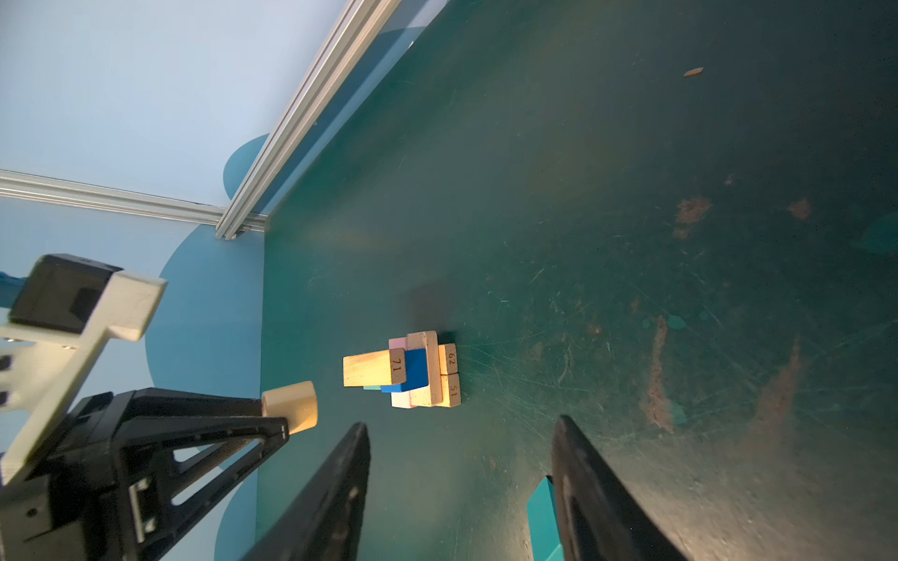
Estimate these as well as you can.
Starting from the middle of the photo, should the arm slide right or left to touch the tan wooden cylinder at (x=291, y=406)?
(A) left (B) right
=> (A)
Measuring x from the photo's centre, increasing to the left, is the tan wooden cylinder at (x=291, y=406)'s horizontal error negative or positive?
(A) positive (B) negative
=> (A)
